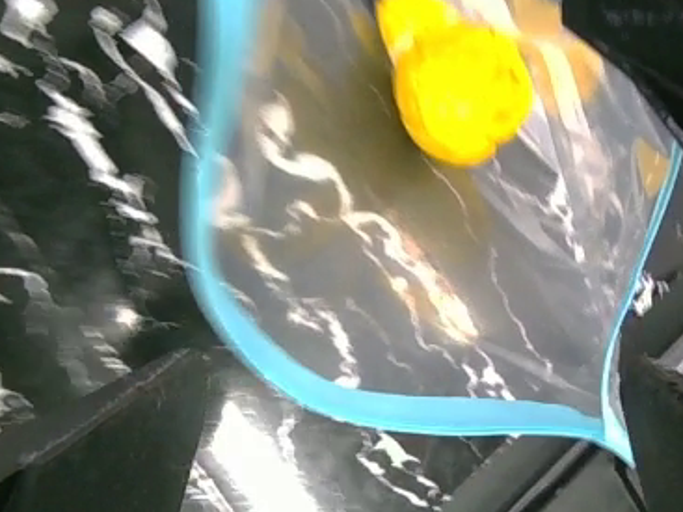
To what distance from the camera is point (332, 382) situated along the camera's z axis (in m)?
0.34

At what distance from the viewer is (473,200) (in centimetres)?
37.7

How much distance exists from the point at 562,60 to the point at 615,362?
175 millimetres

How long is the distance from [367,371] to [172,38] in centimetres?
17.5

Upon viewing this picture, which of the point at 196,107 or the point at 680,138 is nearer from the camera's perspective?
the point at 680,138

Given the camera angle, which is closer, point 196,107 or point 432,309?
point 196,107

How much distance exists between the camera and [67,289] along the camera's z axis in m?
0.31

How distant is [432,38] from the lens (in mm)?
330

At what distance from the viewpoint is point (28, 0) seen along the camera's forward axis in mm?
314

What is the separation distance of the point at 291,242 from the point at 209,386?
0.07 meters

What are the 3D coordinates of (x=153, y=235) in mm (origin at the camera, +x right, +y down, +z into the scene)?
(-79, -8, 321)

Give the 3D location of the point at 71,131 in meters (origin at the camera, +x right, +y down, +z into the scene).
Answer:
(-0.110, -0.051, 0.315)

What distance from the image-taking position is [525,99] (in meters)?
0.33

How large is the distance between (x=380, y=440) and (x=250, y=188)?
133mm

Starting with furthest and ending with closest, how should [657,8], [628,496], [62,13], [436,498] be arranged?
[628,496], [436,498], [62,13], [657,8]

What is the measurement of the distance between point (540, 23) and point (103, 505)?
1.212 ft

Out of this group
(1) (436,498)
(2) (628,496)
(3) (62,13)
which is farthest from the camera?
(2) (628,496)

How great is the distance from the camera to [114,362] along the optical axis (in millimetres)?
310

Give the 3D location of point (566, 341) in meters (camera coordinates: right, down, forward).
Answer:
(0.124, 0.047, 0.388)

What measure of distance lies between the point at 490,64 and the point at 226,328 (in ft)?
0.54

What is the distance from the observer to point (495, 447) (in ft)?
1.20

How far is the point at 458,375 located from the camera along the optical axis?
36.3 centimetres

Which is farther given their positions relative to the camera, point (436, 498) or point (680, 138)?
point (436, 498)
